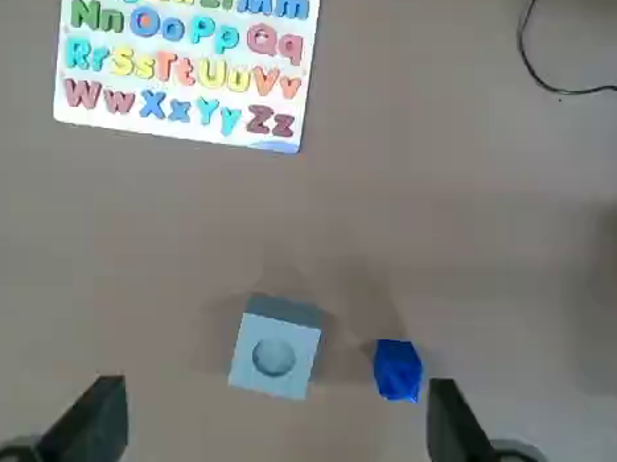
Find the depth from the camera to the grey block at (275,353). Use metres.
0.599 m.
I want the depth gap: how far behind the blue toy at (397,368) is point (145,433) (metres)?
0.097 m.
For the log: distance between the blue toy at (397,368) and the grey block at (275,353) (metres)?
0.141 m.
